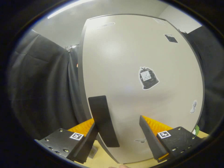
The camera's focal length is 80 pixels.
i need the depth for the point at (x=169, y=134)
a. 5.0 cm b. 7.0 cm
a.
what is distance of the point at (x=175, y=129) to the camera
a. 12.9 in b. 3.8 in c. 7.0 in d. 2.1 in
d.
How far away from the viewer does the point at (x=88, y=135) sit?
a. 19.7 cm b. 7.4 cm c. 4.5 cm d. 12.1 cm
b.
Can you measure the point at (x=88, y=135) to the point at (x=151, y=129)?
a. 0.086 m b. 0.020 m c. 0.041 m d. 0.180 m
a.
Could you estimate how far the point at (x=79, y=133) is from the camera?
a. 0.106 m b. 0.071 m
b.
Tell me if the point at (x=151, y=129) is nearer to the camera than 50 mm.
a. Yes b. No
b.
